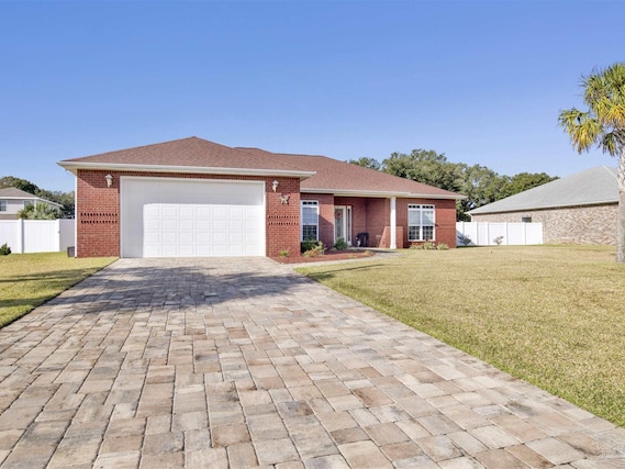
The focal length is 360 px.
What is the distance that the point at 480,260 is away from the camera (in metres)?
12.7

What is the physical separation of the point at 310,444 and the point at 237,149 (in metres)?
14.9

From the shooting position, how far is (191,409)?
243cm

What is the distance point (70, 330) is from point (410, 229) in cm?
1807

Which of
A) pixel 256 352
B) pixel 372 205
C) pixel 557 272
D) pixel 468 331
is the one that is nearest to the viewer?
pixel 256 352

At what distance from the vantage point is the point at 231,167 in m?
12.9

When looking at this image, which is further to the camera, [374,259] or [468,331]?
[374,259]

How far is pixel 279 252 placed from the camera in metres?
13.8

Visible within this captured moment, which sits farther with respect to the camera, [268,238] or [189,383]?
[268,238]

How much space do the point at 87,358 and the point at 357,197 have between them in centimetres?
1758

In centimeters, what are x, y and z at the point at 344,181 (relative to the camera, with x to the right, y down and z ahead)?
(166, -278, 1904)

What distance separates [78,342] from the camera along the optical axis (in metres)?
3.83

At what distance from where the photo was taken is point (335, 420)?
7.60 feet

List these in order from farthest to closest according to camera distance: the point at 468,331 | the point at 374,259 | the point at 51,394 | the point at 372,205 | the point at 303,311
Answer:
the point at 372,205
the point at 374,259
the point at 303,311
the point at 468,331
the point at 51,394

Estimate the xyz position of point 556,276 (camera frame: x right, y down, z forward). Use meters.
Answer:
(5.90, 1.01, 8.91)

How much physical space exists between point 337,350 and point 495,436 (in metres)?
1.75

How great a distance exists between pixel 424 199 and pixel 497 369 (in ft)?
59.2

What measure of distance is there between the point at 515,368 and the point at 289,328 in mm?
2424

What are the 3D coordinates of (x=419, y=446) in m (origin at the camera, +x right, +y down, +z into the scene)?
(0.59, 1.19, 2.04)

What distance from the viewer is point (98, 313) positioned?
5078mm

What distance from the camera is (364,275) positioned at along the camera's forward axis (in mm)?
9058

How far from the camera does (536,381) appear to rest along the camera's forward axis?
295 cm

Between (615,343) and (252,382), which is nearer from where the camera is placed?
(252,382)
